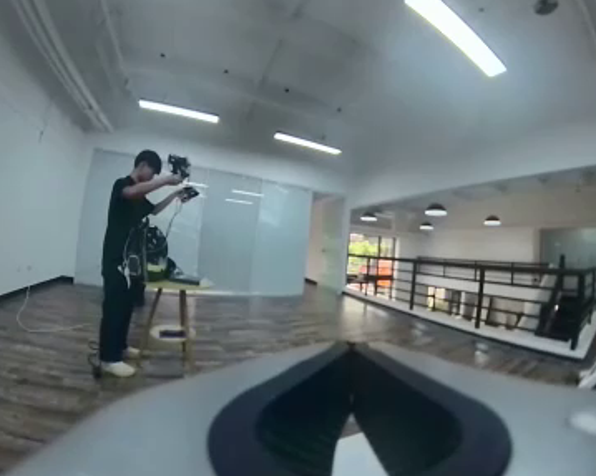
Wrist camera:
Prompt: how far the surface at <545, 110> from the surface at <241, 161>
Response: 4.63 meters

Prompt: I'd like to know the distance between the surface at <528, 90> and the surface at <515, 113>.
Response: 0.37 meters

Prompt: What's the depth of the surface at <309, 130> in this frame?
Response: 4.54 meters

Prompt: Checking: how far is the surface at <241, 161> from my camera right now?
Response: 4.36 meters

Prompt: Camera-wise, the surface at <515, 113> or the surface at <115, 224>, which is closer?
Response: The surface at <115, 224>

